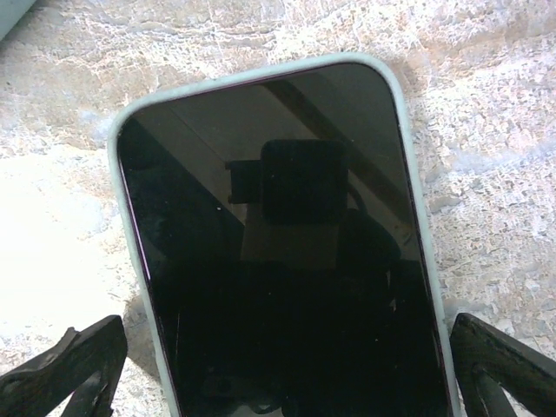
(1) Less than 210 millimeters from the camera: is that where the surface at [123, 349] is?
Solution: yes
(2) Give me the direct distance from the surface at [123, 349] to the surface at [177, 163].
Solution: Looks like 54 millimeters.
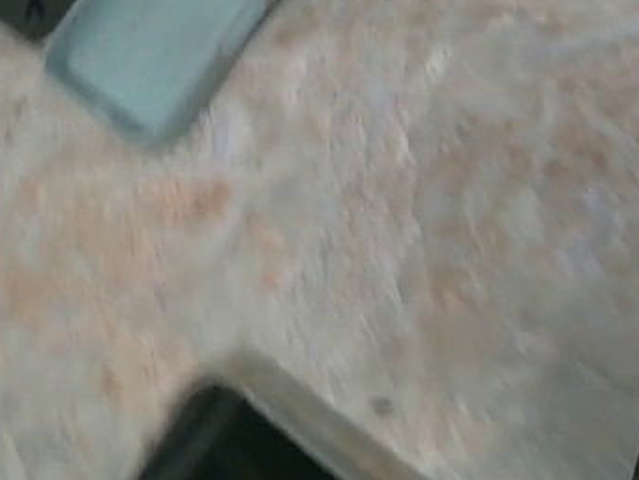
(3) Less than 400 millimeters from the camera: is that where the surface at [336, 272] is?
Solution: yes
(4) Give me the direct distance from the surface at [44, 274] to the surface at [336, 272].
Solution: Looks like 106 millimeters.
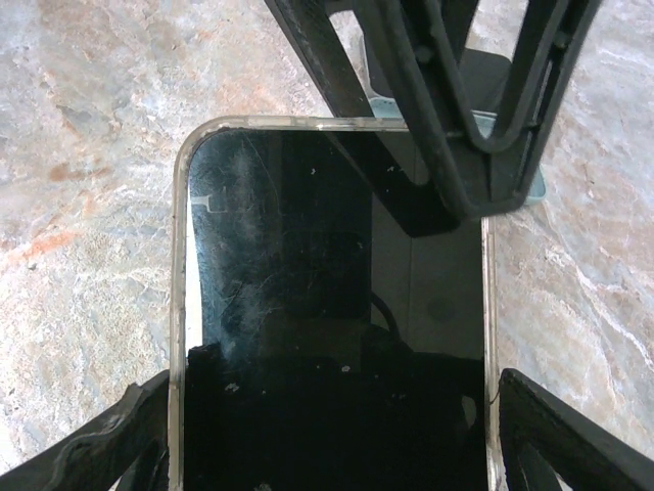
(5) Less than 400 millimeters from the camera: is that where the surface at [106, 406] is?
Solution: yes
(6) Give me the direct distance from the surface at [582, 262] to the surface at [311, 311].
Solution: Looks like 302 millimeters.
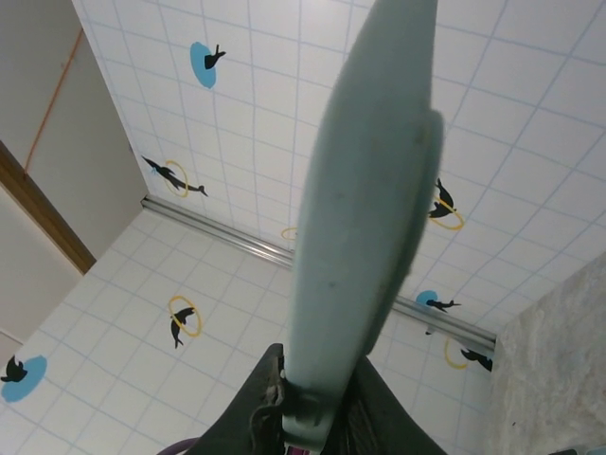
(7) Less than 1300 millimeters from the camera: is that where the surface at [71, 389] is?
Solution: yes
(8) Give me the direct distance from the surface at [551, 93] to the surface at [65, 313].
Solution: Looks like 996 millimeters.
